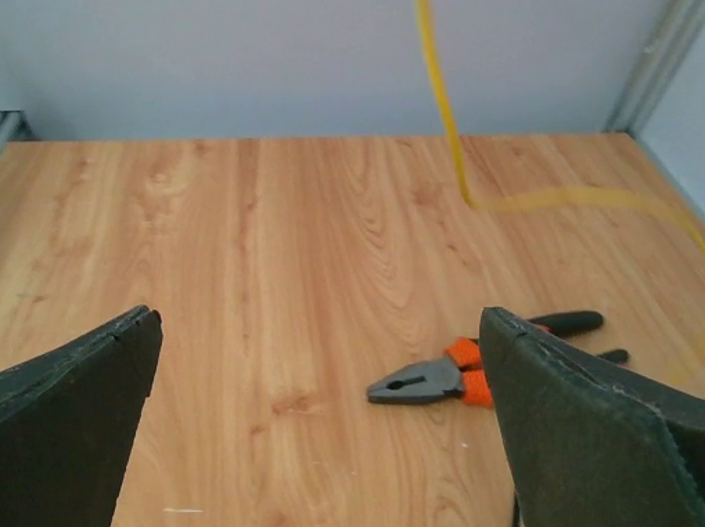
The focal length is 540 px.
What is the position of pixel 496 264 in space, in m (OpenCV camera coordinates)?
(0.128, 0.001, 0.488)

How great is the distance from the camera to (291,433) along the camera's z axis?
0.36 meters

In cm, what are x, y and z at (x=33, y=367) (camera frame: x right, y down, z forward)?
(-5.8, 1.9, 9.5)

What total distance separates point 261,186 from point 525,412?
1.460 ft

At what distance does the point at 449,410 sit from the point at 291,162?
304mm

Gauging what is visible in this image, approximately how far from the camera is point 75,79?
556mm

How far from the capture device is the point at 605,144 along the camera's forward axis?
63.7cm

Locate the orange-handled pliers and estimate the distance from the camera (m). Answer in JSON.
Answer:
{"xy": [464, 379], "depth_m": 0.385}

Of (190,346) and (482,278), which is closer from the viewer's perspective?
(190,346)

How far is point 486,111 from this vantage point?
65.7 cm

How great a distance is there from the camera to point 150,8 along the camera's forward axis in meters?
0.52

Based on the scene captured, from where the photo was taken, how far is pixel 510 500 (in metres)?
0.35

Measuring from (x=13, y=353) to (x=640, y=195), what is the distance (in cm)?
60.0

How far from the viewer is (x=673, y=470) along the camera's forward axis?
0.07 meters

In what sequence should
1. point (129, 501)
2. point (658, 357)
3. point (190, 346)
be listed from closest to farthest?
1. point (129, 501)
2. point (190, 346)
3. point (658, 357)

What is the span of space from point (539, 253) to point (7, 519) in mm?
482

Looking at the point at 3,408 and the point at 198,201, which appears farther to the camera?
the point at 198,201

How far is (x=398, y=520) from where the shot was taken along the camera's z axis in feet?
1.09
